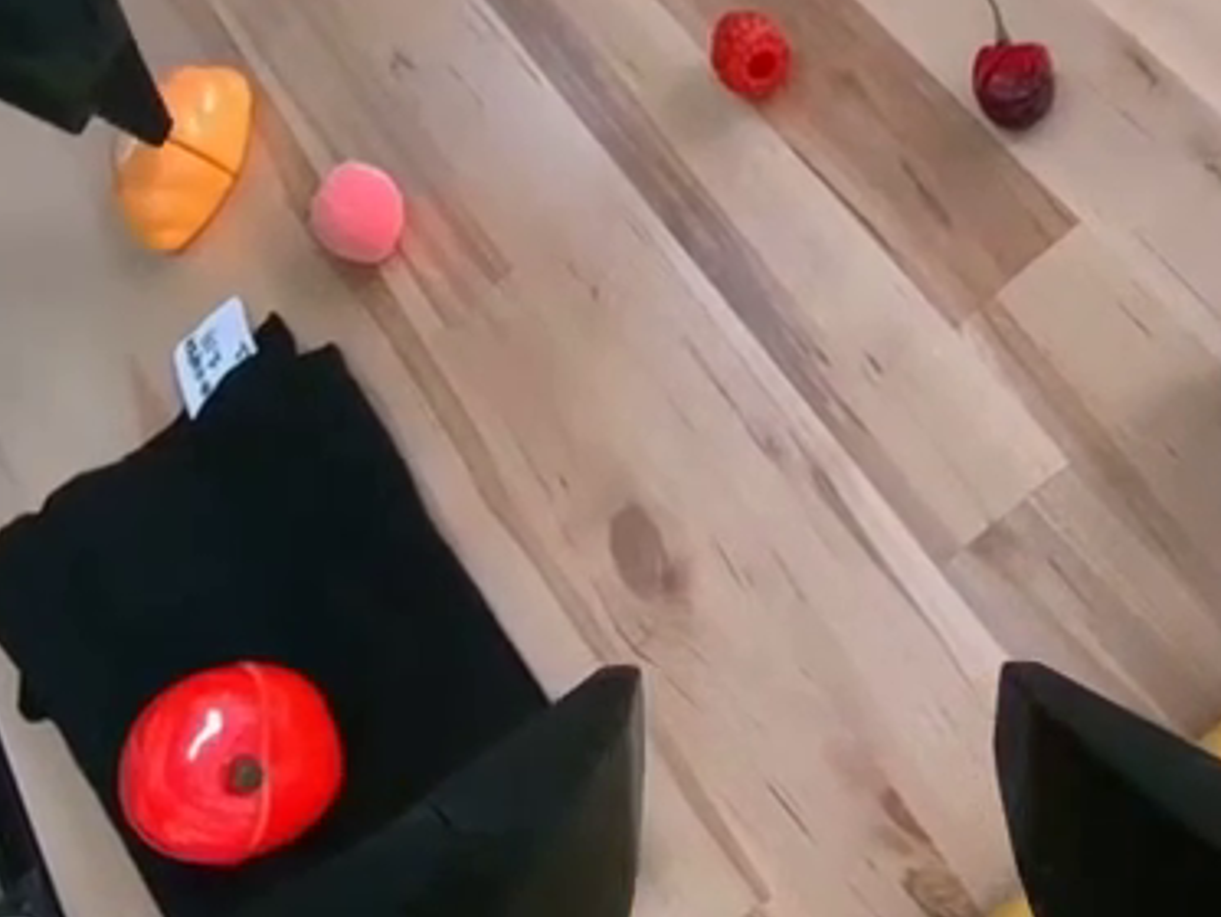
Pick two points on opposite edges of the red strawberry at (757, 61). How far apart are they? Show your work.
Physical span ≈ 2.5 cm
Opposite edges: (720, 24), (780, 84)
Span in pixels = √((780 − 720)² + (84 − 24)²) = 85 px
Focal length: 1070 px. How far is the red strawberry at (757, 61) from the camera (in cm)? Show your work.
Distance = focal length × physical span / span in pixels = 1070 × 2.5 / 85 = 31.5 cm
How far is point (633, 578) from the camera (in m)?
0.31
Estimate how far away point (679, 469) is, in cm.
31.5
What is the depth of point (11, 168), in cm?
45.4
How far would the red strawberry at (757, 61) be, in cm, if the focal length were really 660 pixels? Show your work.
Distance = focal length × physical span / span in pixels = 660 × 2.5 / 85 = 19.4 cm
